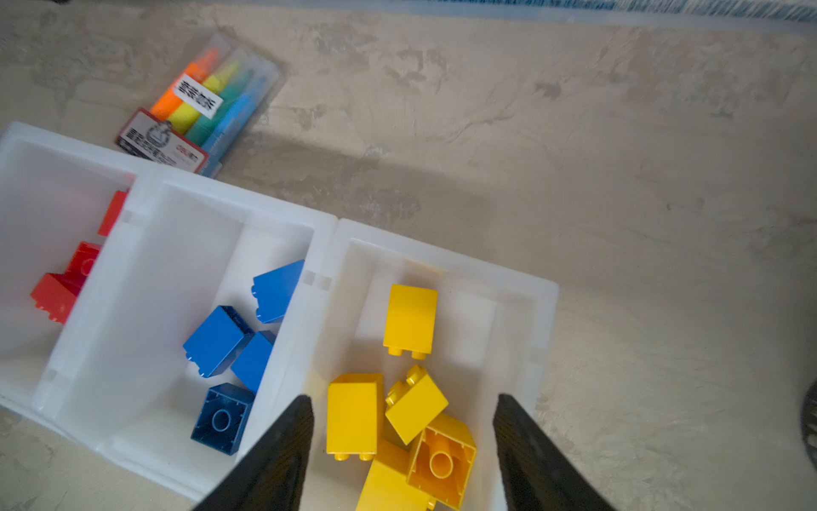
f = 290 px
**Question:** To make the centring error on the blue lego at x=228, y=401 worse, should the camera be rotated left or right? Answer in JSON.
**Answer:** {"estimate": "right"}

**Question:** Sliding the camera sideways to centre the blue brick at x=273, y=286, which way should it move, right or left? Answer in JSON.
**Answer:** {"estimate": "left"}

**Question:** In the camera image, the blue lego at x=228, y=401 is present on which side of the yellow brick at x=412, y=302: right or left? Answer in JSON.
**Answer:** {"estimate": "left"}

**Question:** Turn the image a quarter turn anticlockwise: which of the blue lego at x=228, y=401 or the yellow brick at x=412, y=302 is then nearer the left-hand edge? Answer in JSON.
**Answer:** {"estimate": "the yellow brick"}

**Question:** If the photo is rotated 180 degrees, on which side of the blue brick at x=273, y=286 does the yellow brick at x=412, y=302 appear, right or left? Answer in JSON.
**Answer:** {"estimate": "left"}

